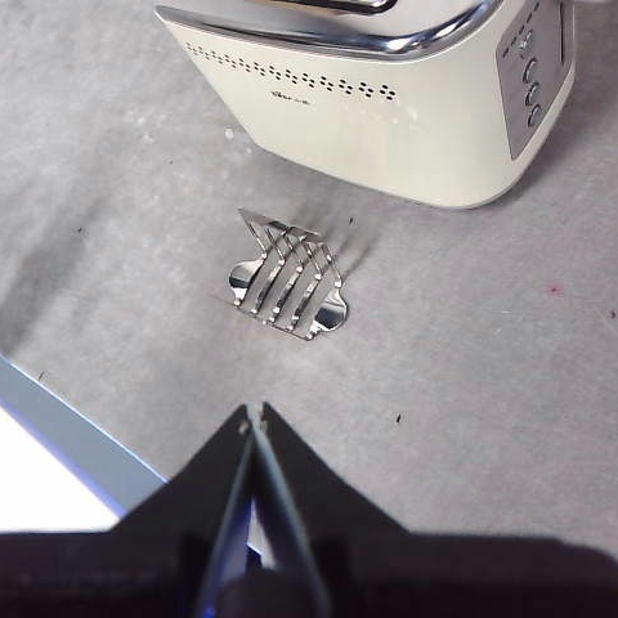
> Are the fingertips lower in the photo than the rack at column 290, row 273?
Yes.
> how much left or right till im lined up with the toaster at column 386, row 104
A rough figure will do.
Right by 7 centimetres.
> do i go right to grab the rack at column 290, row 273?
Yes.
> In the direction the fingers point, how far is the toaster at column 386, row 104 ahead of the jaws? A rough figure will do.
24 centimetres.
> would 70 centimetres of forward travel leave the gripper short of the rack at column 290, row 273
No.
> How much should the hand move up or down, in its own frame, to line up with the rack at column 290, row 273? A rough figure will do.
Down by 7 centimetres.
